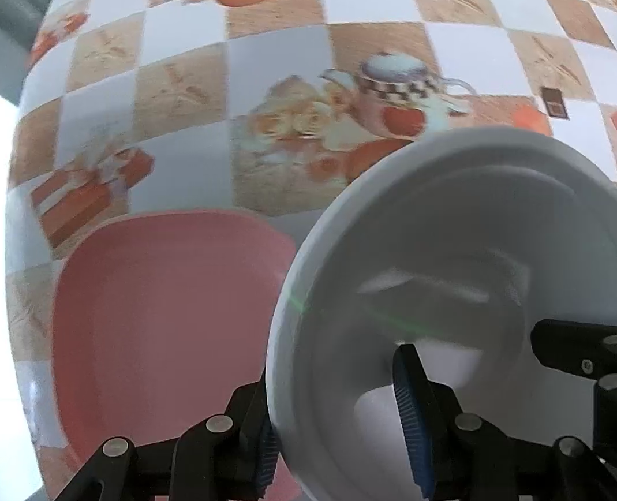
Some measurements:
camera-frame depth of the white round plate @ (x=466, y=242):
11.4 cm
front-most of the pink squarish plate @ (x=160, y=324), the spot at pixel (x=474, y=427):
The spot at pixel (x=474, y=427)
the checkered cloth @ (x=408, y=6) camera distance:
21.2 cm
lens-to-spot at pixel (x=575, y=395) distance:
9.8 cm
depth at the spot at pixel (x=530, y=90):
20.1 cm
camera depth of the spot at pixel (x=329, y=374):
10.5 cm
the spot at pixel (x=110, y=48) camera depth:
22.0 cm
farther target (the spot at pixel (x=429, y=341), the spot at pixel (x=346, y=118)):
The spot at pixel (x=346, y=118)
